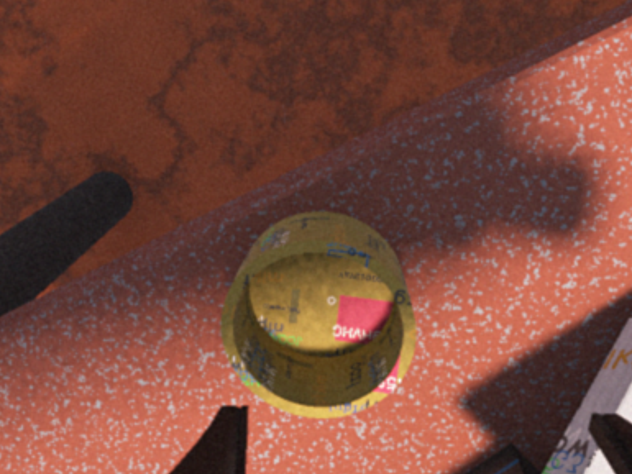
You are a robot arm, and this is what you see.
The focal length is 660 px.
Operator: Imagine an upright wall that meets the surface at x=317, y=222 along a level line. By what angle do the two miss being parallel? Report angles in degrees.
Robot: ~2 degrees.
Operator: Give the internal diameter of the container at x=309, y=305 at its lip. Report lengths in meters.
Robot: ~0.048 meters.
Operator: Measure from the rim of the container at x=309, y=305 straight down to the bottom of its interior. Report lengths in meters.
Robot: ~0.028 meters.
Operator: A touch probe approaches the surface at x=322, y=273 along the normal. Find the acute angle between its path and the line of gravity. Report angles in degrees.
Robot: ~0 degrees.
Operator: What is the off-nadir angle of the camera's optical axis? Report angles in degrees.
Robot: ~19 degrees.
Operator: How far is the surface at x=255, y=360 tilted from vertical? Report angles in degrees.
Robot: ~1 degree.
